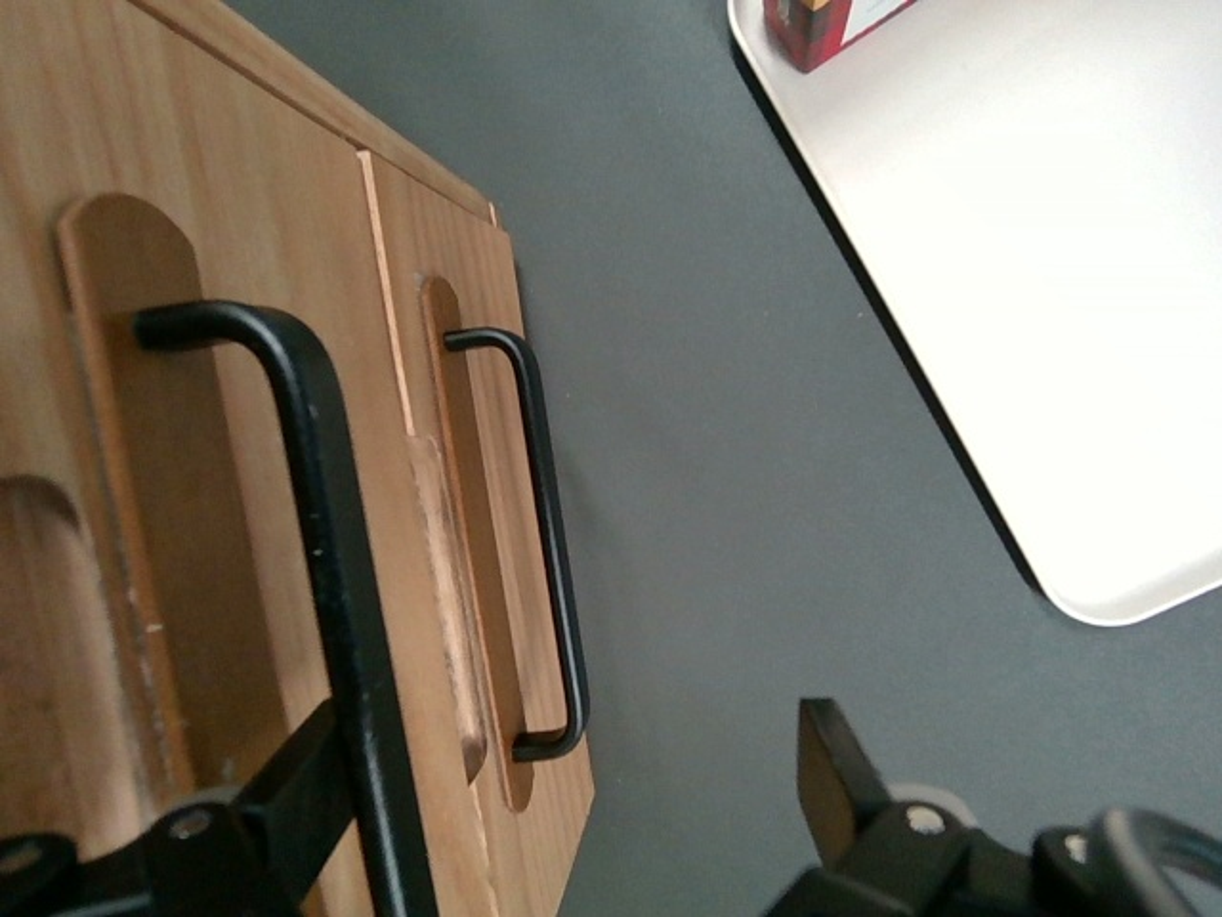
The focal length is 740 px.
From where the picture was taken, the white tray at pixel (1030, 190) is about 35 centimetres away.
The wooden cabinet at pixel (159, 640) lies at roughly 13 centimetres from the camera.
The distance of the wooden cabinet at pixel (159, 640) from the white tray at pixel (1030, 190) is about 39 centimetres.
